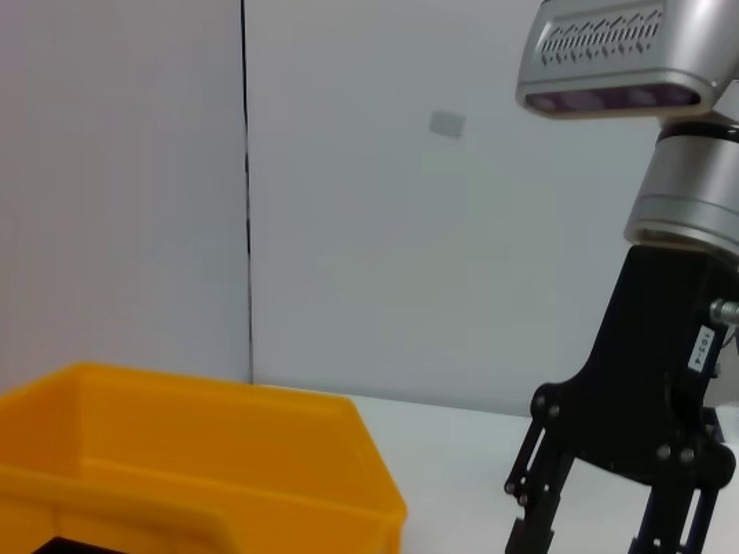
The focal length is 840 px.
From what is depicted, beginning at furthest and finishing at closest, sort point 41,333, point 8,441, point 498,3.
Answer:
point 498,3 > point 41,333 > point 8,441

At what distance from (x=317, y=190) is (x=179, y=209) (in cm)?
14.4

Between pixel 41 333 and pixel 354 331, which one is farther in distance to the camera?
pixel 354 331

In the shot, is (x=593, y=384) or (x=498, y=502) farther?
(x=498, y=502)

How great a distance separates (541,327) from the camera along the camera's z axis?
2.532 feet

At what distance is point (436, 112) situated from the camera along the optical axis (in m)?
0.763

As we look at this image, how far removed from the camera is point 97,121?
0.615 metres

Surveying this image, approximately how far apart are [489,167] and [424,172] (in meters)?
0.060

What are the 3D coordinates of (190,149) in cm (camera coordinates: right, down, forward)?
(-15.5, -11.1, 73.2)

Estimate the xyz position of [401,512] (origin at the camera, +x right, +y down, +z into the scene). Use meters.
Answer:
(0.017, 0.129, 0.458)

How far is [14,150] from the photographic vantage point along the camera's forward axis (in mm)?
542

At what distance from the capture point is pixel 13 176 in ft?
1.778

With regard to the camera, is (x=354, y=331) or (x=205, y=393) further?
(x=354, y=331)

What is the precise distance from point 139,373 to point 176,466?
0.061 meters

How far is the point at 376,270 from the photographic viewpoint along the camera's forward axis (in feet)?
2.644

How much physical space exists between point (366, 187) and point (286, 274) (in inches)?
4.76

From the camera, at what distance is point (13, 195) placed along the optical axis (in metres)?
0.543

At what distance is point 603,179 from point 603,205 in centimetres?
2.3

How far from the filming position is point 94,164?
0.614m

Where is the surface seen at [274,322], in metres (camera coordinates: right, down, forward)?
(-0.096, 0.046, 0.846)

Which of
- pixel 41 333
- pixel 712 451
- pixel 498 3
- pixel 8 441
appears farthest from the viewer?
pixel 498 3

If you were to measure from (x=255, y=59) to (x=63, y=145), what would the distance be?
0.267m

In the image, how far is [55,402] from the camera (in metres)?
0.499
